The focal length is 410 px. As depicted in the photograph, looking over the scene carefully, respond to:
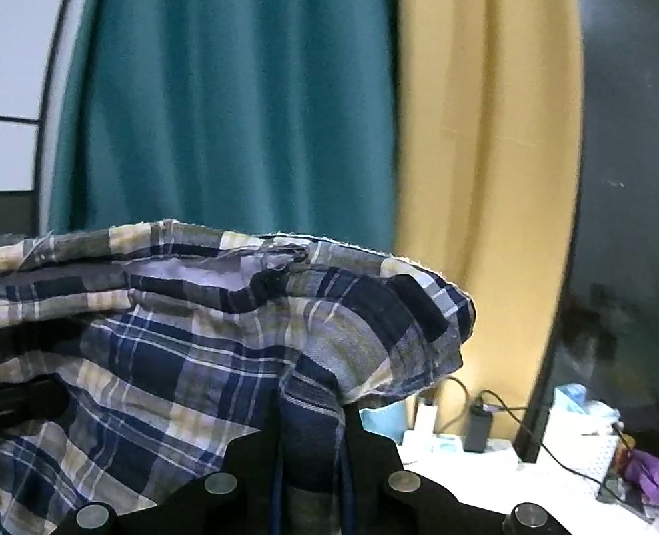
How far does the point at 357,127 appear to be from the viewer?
50.9 centimetres

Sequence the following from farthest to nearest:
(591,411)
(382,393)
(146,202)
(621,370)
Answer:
1. (146,202)
2. (621,370)
3. (591,411)
4. (382,393)

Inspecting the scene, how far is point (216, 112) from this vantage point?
0.615m

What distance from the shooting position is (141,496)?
4.28 inches

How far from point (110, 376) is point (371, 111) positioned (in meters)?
0.451

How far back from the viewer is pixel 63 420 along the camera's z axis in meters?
0.126

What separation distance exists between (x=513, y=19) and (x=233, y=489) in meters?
0.602

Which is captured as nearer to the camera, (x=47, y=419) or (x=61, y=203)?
(x=47, y=419)

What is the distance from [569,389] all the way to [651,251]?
0.280 meters

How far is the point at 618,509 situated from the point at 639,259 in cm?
37.7

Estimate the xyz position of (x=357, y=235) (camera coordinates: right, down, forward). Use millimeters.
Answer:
(36, -41, 540)

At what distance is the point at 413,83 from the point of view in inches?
18.69

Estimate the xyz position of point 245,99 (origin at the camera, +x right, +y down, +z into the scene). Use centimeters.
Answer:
(-12.3, -25.6, 58.3)

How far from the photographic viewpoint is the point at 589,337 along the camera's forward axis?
553 mm

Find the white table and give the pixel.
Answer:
(566, 515)

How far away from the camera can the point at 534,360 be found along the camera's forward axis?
0.531m

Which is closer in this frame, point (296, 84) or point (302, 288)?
point (302, 288)

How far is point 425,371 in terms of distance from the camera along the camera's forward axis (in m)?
0.108
